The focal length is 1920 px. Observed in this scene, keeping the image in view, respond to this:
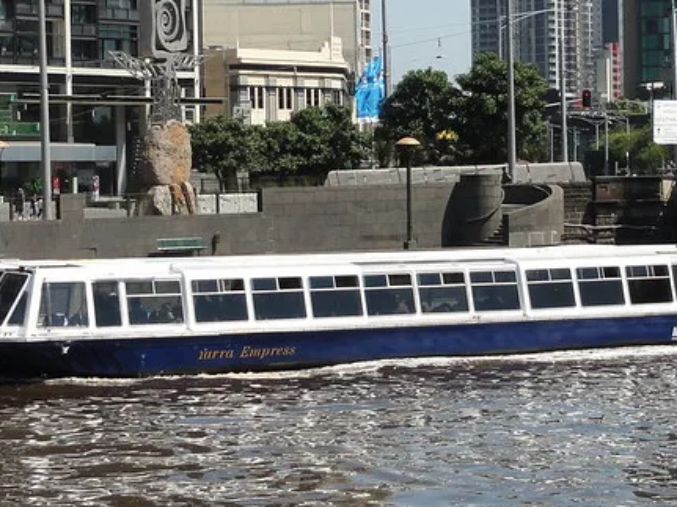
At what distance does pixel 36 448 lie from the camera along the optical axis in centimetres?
3199

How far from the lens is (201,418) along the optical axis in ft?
115

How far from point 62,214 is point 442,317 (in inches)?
1409

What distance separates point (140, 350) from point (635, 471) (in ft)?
48.5

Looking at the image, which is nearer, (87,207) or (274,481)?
(274,481)

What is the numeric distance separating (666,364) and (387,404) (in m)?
8.85

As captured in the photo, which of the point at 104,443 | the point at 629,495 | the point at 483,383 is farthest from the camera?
the point at 483,383

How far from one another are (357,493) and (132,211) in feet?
177

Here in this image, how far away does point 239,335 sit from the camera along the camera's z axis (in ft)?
136

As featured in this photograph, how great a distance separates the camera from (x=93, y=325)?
1588 inches

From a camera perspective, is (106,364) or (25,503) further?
(106,364)

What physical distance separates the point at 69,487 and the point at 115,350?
40.0 feet

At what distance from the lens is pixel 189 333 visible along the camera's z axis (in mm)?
41000

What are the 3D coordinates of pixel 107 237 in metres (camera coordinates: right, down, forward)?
(-9.04, -0.62, 75.85)

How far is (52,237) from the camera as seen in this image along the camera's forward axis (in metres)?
75.0

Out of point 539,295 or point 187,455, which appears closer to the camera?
point 187,455

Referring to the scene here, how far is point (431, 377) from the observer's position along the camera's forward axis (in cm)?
4059

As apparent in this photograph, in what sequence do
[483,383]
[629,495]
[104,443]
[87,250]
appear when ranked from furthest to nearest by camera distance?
[87,250]
[483,383]
[104,443]
[629,495]

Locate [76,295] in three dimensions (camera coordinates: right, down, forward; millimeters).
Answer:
(-5446, 878, 40289)

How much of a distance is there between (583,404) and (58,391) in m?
10.6

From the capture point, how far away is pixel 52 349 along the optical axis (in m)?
39.8

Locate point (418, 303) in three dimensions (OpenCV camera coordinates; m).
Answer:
(1.81, 1.14, 43.35)

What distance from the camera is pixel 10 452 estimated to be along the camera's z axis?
31.6 meters
